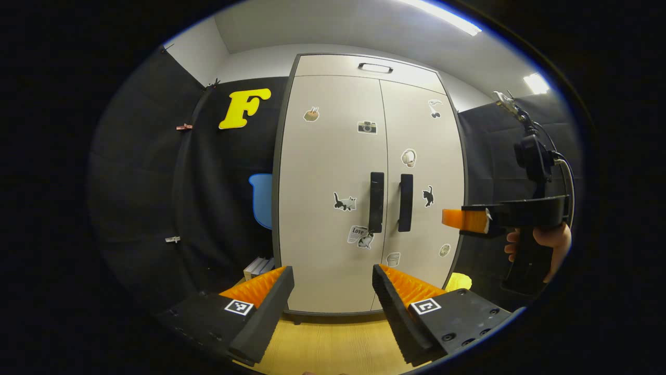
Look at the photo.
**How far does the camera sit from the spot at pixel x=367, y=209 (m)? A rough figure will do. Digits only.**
0.37

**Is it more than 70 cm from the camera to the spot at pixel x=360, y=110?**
no

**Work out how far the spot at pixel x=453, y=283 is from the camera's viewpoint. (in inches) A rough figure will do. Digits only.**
19

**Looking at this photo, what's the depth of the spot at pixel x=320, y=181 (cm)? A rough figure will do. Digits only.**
37

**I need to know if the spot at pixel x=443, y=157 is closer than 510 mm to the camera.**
yes

